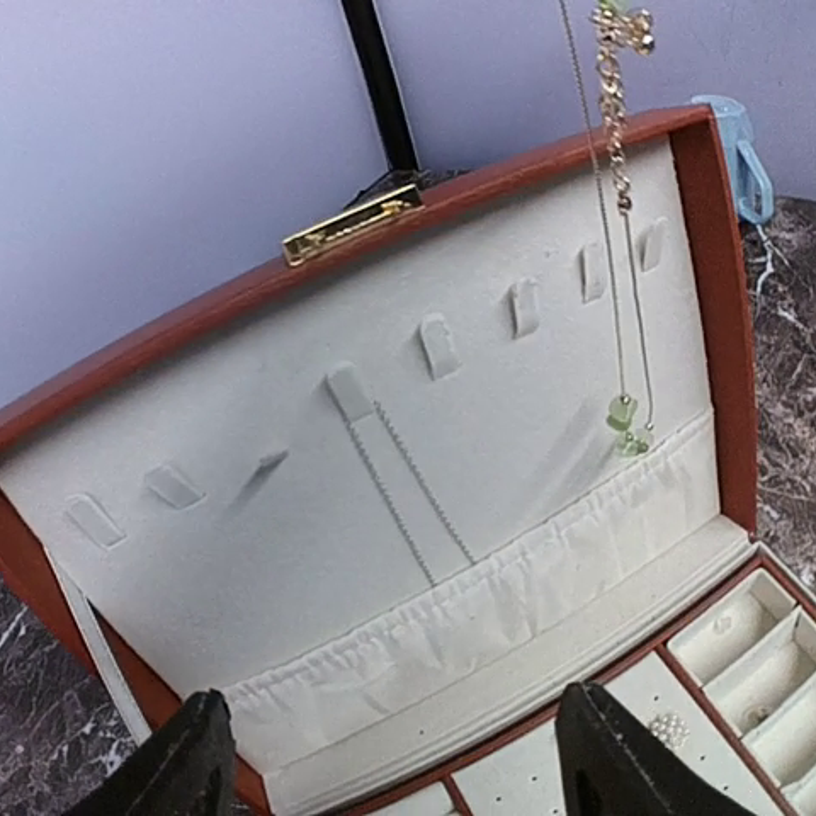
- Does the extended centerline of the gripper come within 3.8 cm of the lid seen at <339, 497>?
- yes
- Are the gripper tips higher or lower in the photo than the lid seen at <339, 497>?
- lower
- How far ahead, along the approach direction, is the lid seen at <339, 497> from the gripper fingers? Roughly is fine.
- 8 cm
